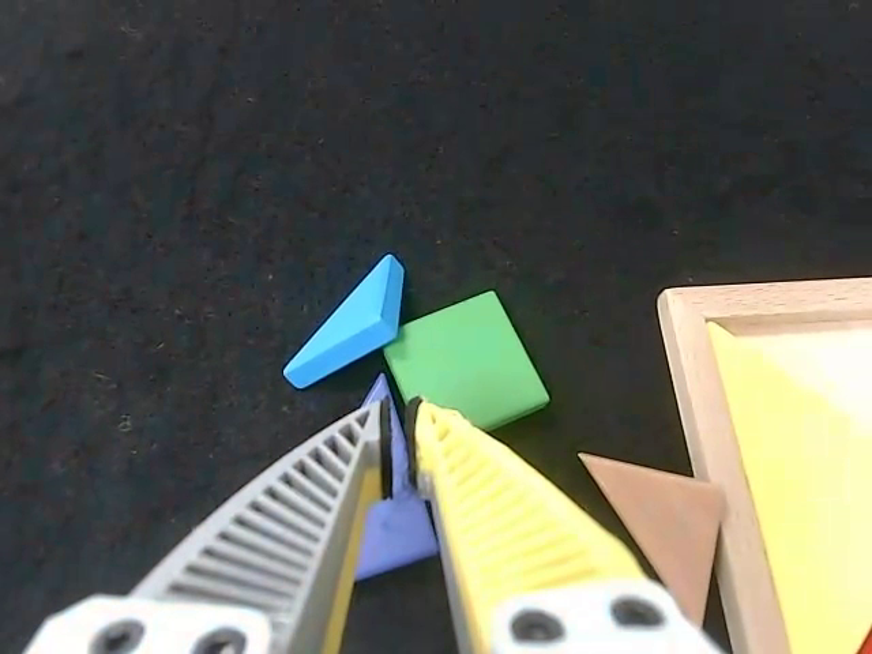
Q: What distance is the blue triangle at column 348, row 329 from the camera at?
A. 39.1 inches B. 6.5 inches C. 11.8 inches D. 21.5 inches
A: B.
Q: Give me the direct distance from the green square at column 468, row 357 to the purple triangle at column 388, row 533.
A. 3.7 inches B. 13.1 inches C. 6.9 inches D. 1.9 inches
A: D.
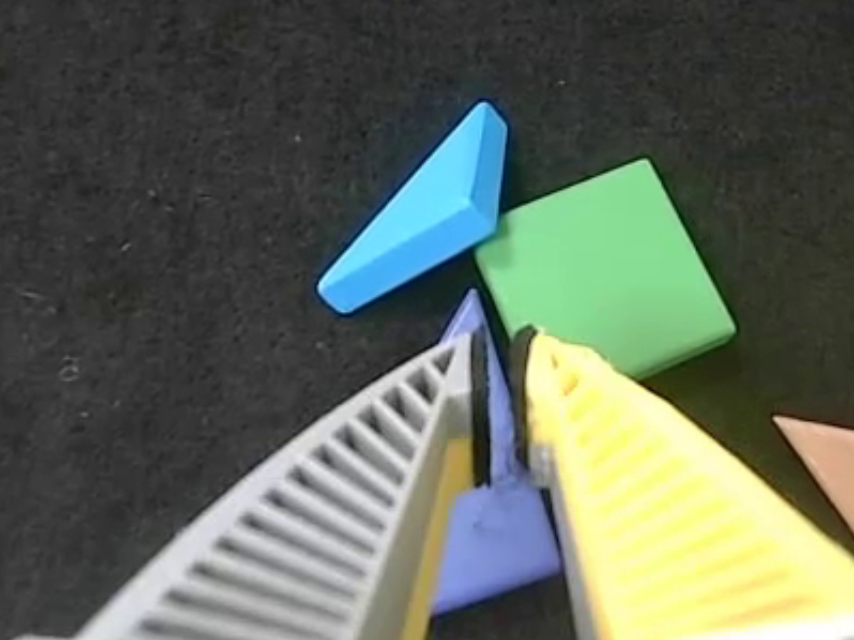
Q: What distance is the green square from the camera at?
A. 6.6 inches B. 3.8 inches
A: A.
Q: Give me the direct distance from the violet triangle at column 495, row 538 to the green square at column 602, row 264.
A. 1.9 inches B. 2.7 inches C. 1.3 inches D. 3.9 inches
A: A.
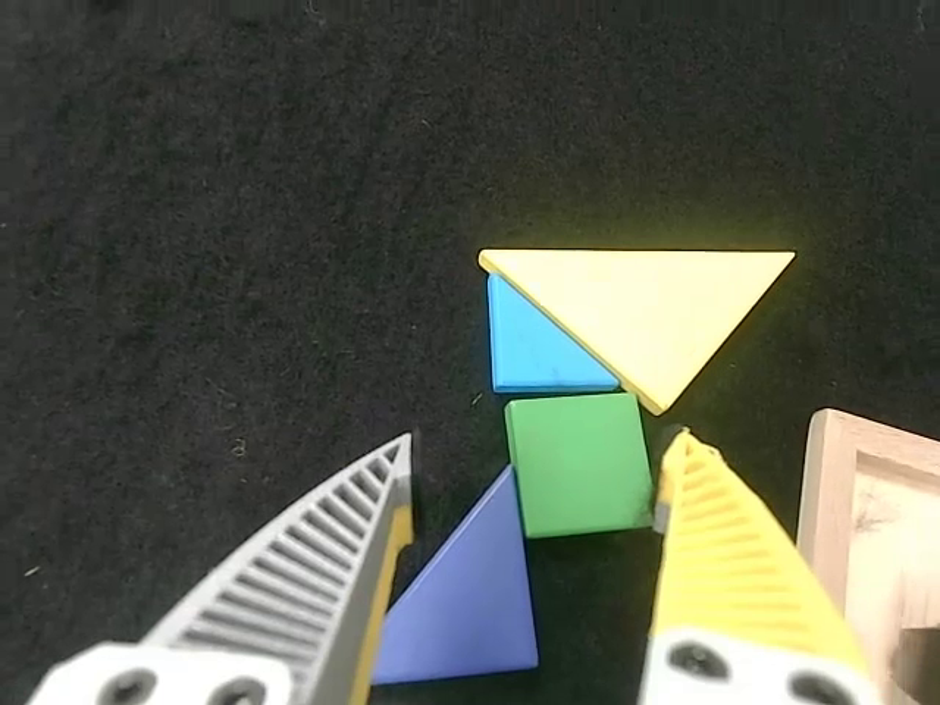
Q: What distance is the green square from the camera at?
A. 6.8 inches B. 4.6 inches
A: A.
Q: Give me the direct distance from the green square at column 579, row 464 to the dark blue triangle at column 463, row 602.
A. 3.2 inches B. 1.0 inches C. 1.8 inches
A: C.
